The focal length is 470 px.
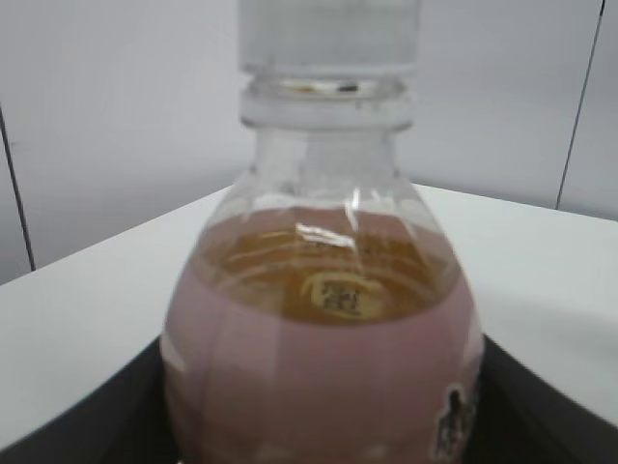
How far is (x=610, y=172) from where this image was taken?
0.556m

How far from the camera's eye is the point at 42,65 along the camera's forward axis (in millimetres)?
481

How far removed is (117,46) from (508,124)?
1.565 feet

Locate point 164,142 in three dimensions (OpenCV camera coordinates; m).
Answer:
(-0.187, -0.096, 0.619)

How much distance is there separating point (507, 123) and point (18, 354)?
568 millimetres

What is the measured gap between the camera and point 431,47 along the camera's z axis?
2.026ft

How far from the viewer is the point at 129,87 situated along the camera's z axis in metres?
0.563

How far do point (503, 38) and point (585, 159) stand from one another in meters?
0.173

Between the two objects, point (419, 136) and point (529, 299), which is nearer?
point (529, 299)

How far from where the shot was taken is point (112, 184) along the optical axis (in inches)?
22.63

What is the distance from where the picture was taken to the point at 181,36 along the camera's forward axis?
0.600 metres

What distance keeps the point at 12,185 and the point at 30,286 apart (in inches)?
5.07

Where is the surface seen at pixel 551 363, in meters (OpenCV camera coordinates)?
(0.166, 0.101, 0.327)

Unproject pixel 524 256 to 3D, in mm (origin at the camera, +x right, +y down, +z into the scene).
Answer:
(214, 40, 475)

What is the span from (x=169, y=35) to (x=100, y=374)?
0.426 meters

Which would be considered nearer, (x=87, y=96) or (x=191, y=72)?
(x=87, y=96)

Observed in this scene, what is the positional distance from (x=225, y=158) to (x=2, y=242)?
31.0 centimetres

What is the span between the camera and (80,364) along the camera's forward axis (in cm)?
32.3

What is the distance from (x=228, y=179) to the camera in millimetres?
723

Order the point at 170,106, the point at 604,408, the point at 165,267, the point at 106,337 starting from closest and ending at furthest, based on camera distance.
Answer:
the point at 604,408 → the point at 106,337 → the point at 165,267 → the point at 170,106

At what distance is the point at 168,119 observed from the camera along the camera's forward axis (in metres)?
0.615

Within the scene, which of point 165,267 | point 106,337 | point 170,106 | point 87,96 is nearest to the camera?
point 106,337

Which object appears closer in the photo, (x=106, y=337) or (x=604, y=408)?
(x=604, y=408)
